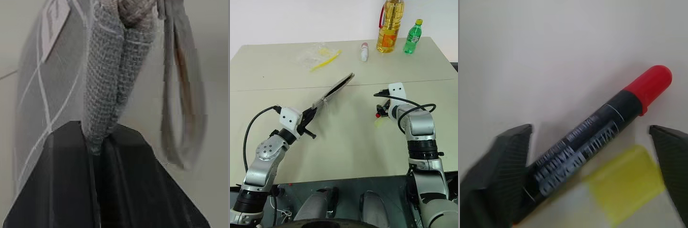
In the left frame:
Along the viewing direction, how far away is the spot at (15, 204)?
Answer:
approximately 2.8 inches
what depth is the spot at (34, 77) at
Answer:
approximately 6.2 inches
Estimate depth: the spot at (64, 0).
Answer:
approximately 6.0 inches
